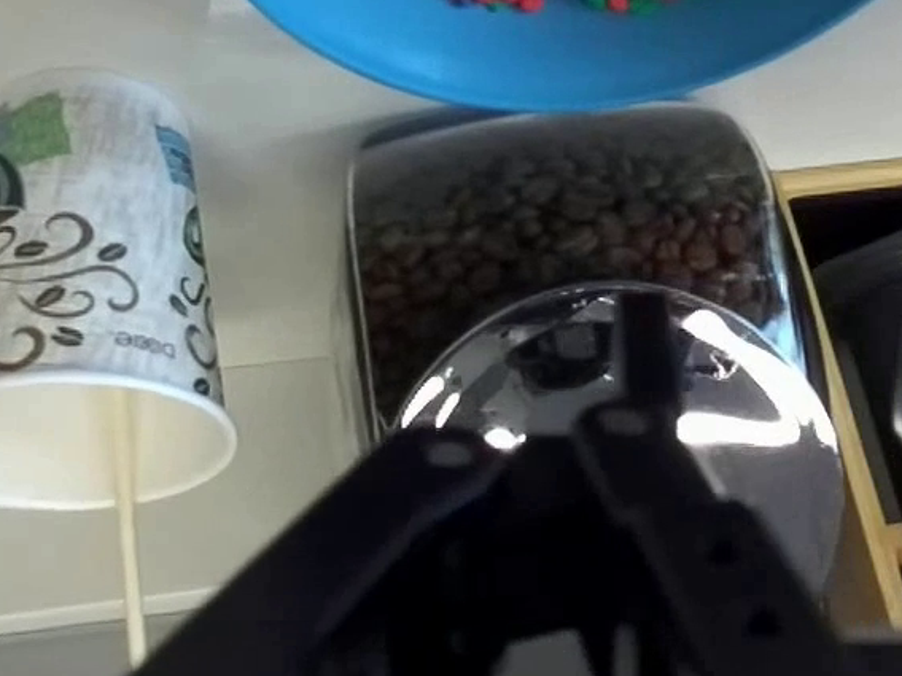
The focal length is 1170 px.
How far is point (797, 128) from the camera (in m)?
0.443
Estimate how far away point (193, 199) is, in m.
0.374
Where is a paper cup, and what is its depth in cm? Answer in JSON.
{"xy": [70, 285], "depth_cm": 31.8}
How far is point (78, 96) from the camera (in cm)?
35.3
